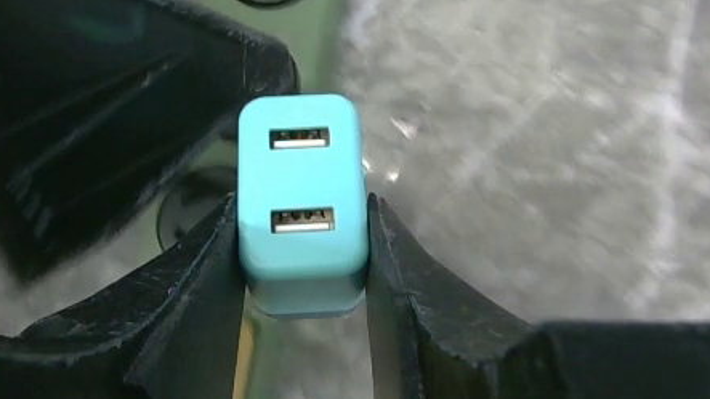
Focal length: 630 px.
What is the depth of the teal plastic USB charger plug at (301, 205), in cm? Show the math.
Real span ≈ 2.5 cm
Edges: (237, 208), (365, 203)
Span in pixels = √((365 - 237)² + (208 - 203)²) = 128 px
Distance = focal length × real span / span in pixels = 630 × 2.5 / 128 = 12.3 cm
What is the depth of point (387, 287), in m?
0.096
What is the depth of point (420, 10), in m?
0.231
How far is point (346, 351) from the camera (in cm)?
3.3
